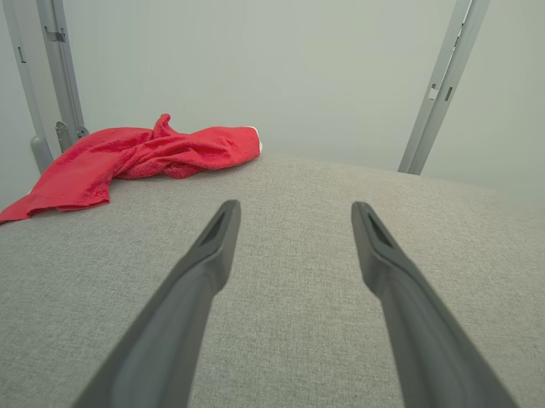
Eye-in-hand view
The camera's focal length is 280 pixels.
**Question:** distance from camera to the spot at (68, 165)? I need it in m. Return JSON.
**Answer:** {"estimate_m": 0.41}

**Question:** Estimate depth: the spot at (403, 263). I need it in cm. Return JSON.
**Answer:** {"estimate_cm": 7}

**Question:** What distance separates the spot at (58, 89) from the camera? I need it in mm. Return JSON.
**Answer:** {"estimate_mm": 777}

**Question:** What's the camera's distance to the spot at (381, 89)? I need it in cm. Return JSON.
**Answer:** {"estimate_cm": 69}

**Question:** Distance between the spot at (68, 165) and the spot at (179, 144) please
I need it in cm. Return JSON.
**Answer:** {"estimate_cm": 18}

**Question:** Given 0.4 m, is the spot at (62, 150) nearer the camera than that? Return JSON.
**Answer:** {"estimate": false}

